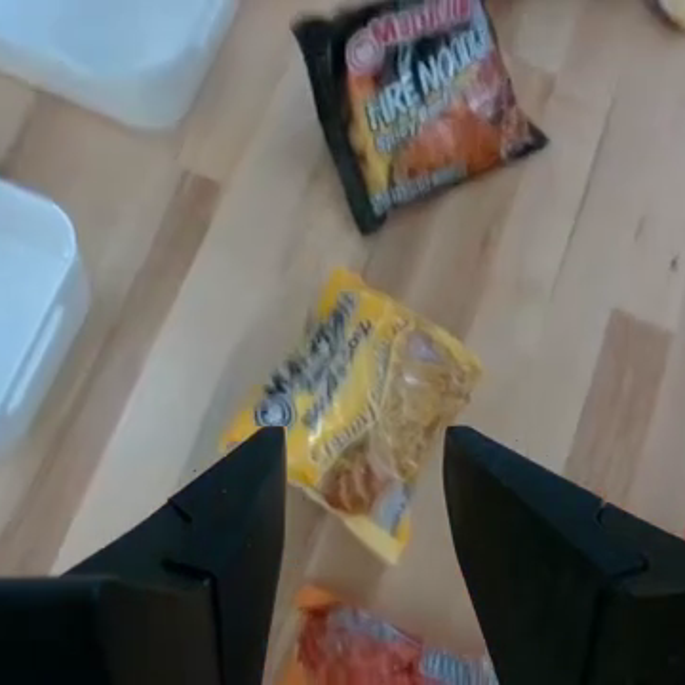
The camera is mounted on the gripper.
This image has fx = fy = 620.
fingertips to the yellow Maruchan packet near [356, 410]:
0.23 metres.
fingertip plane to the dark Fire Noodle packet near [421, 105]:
0.30 metres.
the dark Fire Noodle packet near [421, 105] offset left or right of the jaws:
0.06 metres to the right.
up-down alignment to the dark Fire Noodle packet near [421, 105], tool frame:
0.07 metres up.
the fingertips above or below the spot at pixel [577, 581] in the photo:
Above.
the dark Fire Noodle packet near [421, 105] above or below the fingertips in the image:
Above.
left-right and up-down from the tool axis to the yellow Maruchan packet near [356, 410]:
0.02 metres to the right, 0.09 metres down.
